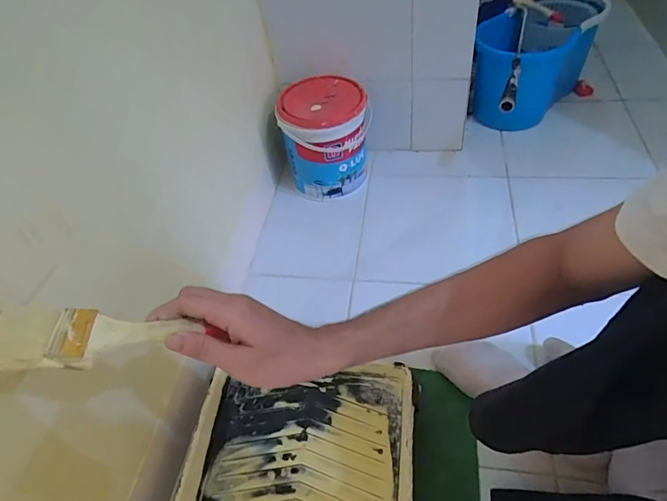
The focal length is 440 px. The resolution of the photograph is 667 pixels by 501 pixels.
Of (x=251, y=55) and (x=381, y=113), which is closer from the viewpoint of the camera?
(x=251, y=55)

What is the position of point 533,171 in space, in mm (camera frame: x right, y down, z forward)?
(425, -169, 935)

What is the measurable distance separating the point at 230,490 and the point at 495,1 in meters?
1.190

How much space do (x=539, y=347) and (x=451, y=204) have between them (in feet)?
1.224

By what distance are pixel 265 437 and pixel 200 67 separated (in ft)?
2.091

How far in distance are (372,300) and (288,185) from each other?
0.360 m

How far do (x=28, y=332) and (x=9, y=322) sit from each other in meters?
0.019

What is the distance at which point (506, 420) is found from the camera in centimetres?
45.0

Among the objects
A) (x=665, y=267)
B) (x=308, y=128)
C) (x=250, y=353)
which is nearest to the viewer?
(x=665, y=267)

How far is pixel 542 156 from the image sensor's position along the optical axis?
960 mm

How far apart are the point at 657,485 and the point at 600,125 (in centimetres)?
80.2

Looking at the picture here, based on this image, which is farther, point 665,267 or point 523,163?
point 523,163

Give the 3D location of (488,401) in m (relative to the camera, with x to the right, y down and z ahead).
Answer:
(0.159, 0.155, 0.452)

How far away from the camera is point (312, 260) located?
848 mm

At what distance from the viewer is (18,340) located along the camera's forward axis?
30.9 cm

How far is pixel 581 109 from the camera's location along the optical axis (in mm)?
1057

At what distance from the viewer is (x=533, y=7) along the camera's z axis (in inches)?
40.02

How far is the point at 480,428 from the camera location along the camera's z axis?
45.9 cm

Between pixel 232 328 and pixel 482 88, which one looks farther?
pixel 482 88

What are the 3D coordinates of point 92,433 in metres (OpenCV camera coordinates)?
(-0.243, 0.185, 0.443)

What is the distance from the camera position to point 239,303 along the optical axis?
36.3 centimetres

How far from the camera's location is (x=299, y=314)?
0.814m

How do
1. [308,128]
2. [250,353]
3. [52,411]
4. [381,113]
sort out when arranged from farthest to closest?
[381,113], [308,128], [52,411], [250,353]
